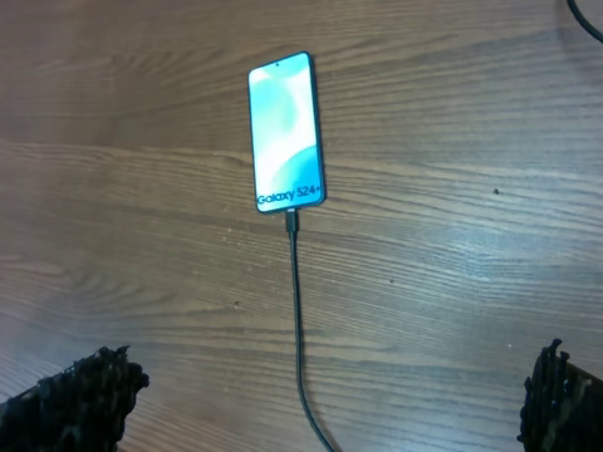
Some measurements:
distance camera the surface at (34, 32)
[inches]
25.5 in
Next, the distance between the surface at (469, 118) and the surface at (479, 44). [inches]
2.6 in
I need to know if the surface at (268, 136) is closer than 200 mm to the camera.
Nope
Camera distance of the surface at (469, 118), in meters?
0.339 m
